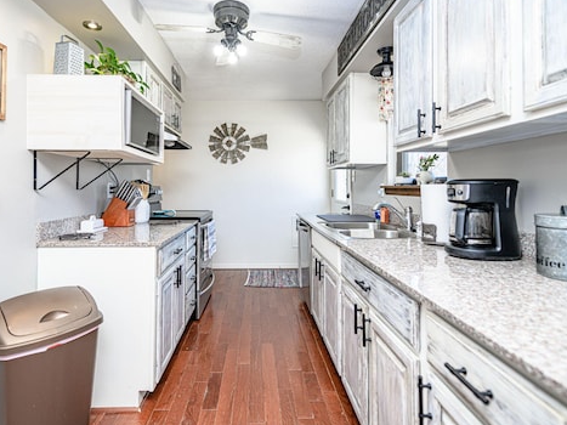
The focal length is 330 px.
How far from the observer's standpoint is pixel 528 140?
1.40 meters

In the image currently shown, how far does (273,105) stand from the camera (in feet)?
16.3

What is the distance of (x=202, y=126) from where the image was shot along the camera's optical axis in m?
4.92

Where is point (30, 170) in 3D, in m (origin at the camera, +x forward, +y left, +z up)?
(1.74, 1.33, 0.22)

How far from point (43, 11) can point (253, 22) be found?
148 cm

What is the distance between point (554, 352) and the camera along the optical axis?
61 centimetres

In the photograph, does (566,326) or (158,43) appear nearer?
(566,326)

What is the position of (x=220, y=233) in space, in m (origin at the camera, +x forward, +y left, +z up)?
(4.92, 0.93, -0.31)

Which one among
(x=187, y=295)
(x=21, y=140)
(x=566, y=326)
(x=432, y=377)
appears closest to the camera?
(x=566, y=326)

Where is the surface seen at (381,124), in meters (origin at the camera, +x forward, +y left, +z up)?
(2.95, -0.87, 0.78)

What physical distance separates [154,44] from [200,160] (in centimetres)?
229

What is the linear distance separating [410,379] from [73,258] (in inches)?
66.7

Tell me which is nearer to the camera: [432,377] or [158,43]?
[432,377]

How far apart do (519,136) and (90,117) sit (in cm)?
201

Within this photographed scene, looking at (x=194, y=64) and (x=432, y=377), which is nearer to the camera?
(x=432, y=377)

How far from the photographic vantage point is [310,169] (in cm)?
501

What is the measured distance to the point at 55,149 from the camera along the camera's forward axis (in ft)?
5.68

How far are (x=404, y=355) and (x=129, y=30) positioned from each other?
243cm

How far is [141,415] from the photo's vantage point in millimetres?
1753

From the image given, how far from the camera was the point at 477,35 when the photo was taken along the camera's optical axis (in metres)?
1.19

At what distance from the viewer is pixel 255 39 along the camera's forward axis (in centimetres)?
238

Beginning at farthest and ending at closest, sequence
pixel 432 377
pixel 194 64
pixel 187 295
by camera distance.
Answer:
pixel 194 64, pixel 187 295, pixel 432 377

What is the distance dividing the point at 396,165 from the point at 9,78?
2632 mm
